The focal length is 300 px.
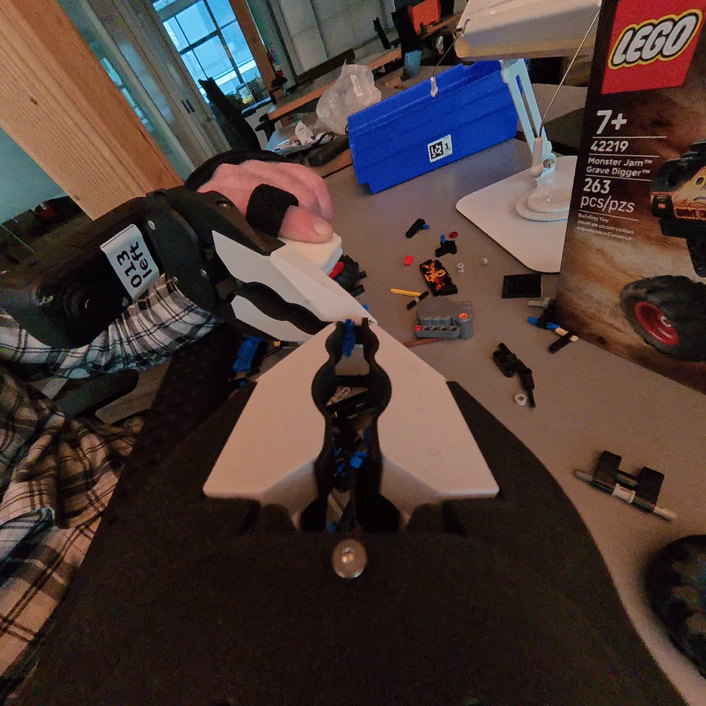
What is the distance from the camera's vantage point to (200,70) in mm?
4946

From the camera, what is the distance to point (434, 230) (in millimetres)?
410

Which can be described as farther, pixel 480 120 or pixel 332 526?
pixel 480 120

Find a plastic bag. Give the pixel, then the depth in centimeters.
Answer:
[347,95], 84.3 centimeters

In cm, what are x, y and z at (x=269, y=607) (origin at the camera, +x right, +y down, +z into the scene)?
(-1.2, 3.8, 4.4)

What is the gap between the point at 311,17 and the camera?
4.967 meters

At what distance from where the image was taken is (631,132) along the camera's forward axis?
0.134 meters

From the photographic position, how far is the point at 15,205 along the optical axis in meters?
2.195

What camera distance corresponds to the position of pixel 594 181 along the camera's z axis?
15.7cm

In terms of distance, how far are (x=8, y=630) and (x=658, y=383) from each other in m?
0.514

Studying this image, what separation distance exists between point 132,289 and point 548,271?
1.122ft

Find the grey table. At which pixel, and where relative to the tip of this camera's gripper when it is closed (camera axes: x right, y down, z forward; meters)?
[573, 401], offset (0.149, 0.048, 0.048)

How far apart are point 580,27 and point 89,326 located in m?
0.355

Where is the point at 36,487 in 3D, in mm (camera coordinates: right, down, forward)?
(-276, 118, 258)

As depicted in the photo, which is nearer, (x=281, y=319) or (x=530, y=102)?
(x=281, y=319)

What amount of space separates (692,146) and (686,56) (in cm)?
3.2

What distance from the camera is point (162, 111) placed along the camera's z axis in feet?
12.653

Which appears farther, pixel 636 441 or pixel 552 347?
pixel 552 347

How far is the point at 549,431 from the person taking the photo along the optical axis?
0.636 feet

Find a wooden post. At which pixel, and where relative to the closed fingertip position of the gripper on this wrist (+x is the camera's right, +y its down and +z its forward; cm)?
(76,95), offset (-51.6, -46.5, 40.0)
